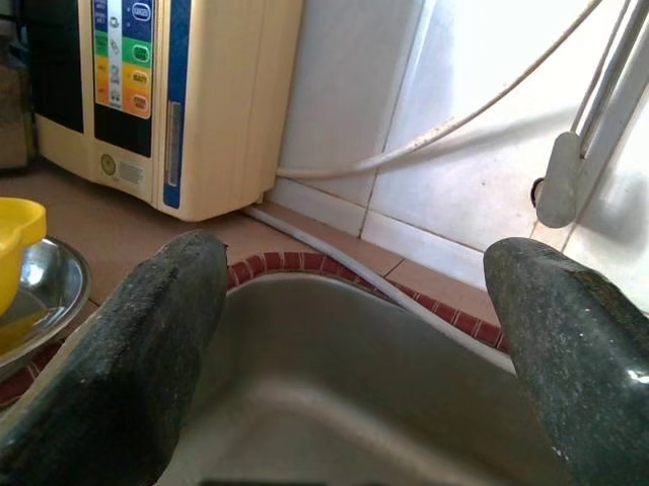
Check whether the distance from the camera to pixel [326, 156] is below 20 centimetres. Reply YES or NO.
NO

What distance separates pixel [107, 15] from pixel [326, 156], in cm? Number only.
23.3

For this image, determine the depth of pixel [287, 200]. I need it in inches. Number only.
19.3

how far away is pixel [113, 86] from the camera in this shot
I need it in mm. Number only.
342

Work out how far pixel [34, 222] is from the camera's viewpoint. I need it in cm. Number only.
22.1

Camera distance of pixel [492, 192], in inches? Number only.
15.0

